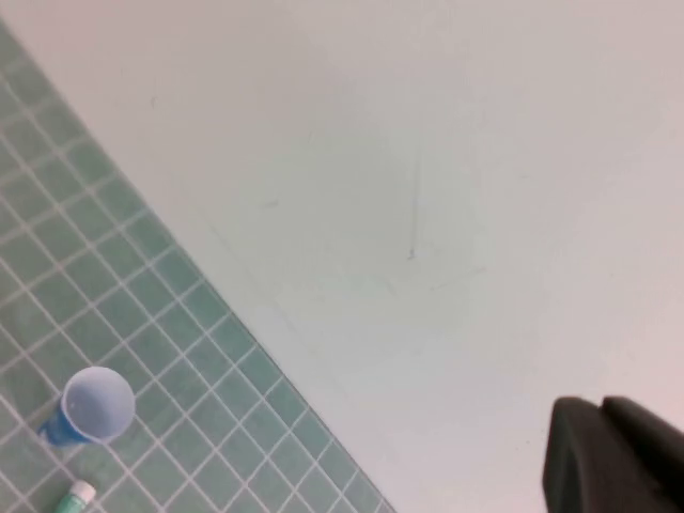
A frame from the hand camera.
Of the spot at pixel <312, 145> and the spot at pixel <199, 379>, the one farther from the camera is the spot at pixel <199, 379>.
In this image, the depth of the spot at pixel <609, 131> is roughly 44 cm.
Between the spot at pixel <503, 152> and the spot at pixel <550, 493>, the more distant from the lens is the spot at pixel <503, 152>.
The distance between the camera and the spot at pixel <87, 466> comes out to 58 cm.
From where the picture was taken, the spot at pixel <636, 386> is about 53 cm away.
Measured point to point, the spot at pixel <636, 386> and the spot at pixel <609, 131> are 22 cm apart.
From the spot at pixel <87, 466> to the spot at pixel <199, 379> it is 14 cm.
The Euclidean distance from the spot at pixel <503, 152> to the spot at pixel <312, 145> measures 17 cm.
